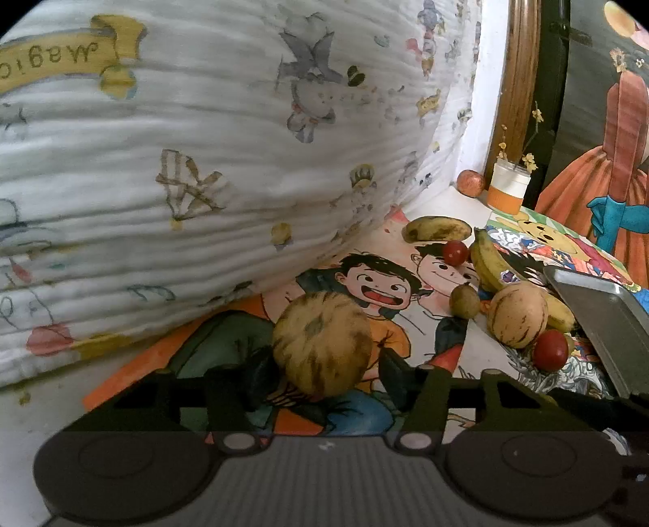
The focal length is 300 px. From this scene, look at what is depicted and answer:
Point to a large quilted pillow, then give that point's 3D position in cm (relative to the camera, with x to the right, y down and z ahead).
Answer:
(202, 142), at (-5.0, -5.6, 10.4)

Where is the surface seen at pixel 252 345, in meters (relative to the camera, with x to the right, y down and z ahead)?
(-0.045, 0.038, 0.173)

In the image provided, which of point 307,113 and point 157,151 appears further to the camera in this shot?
point 307,113

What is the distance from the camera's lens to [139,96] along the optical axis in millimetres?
74

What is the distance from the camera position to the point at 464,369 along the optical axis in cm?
17.9

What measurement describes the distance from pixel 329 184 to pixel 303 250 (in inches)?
1.78

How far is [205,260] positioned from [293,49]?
0.366ft

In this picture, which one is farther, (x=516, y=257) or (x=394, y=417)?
(x=516, y=257)

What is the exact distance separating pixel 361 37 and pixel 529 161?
1.466 ft

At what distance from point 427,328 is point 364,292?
0.06 m

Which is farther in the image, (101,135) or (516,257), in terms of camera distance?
(516,257)

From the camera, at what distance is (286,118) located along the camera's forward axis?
0.13 m

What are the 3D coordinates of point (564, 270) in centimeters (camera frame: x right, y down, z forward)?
(33.1, -1.5, 32.3)

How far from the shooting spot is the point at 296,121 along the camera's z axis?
0.14m

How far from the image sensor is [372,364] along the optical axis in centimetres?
18.0

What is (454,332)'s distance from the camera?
215mm

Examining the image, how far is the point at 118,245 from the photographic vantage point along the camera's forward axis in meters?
0.10

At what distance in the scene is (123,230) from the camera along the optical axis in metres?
0.09

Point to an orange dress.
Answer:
(609, 161)

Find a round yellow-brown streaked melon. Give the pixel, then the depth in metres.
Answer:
(322, 343), 0.122 metres
